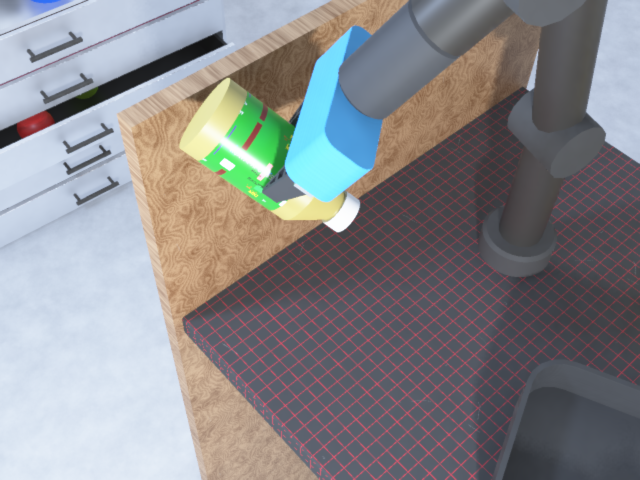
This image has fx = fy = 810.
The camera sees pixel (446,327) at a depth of 2.8 feet.
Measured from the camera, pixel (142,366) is 5.7 feet away.
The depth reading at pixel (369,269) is 2.9 feet.
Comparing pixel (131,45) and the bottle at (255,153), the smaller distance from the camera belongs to the bottle at (255,153).
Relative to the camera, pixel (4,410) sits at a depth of 5.5 feet.
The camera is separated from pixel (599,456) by 2.5 feet.
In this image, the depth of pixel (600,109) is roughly 7.5 feet.
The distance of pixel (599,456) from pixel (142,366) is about 3.9 feet.
